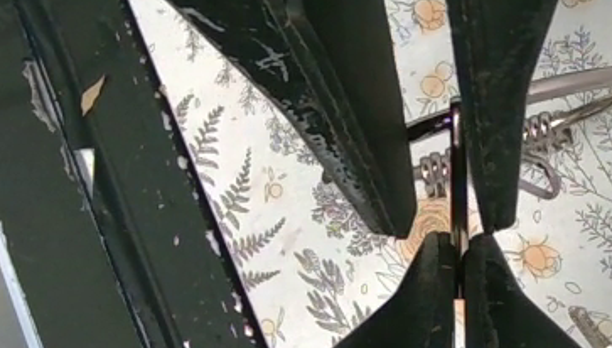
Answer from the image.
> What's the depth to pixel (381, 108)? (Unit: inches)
5.1
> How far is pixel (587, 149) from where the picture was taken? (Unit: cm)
34.7
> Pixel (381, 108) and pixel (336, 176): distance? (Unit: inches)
0.6
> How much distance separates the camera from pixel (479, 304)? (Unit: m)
0.100
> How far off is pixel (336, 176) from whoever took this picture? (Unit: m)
0.126
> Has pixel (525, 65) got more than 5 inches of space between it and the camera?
no
